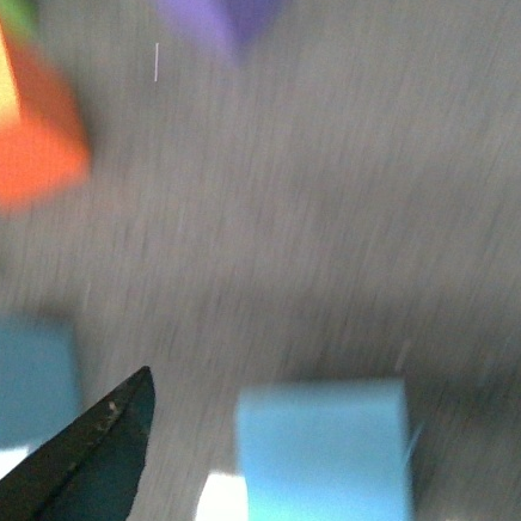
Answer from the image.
> Align with the purple cube seen at <222, 16>: left or right? Format: JSON
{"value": "left"}
> After a 500 millimetres push forward along its pointing axis, is the end effector still shy of the purple cube seen at <222, 16>? Format: JSON
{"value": false}
